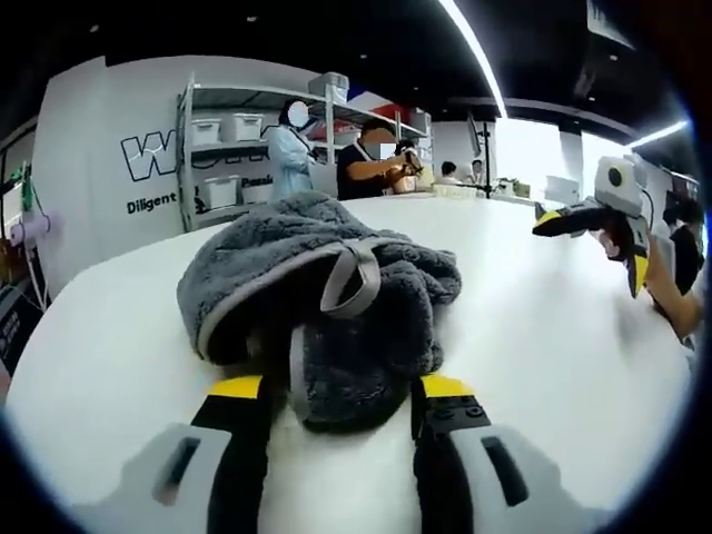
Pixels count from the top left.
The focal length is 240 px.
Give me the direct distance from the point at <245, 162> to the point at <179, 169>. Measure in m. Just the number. 0.789
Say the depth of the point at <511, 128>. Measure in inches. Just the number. 158.6
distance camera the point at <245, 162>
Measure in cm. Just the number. 225.8
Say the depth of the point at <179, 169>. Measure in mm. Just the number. 1664
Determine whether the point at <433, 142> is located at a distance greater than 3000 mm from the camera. Yes
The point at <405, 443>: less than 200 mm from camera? Yes
